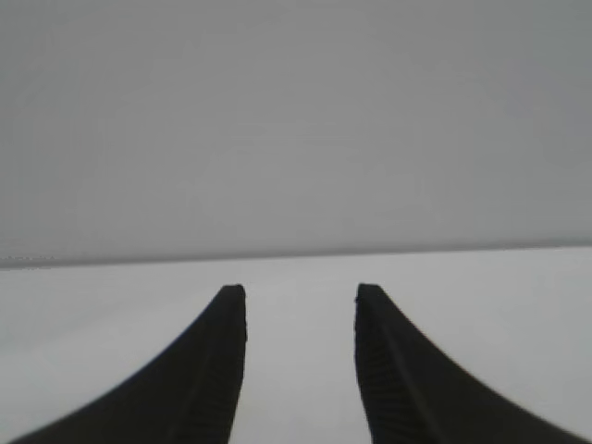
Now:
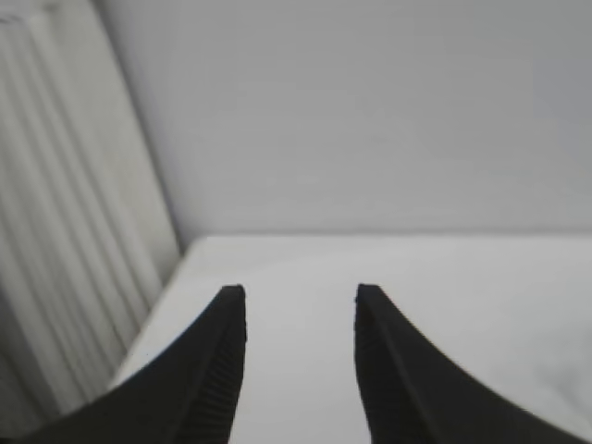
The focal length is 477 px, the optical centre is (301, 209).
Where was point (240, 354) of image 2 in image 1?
on the gripper
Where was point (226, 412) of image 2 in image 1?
on the gripper
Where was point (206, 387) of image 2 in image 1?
on the gripper
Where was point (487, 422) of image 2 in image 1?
on the gripper
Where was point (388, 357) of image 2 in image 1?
on the gripper
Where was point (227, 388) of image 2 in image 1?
on the gripper
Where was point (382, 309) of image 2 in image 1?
on the gripper
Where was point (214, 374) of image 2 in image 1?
on the gripper
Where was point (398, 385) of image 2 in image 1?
on the gripper
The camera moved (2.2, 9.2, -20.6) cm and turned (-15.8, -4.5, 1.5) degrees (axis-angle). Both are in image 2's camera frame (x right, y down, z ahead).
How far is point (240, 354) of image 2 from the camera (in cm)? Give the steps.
Same point in image 1: it moves with the camera, so can't triangulate
Depth by eye ≈ 11.1 cm
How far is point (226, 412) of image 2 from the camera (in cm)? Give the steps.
Same point in image 1: it moves with the camera, so can't triangulate
Depth by eye ≈ 9.7 cm
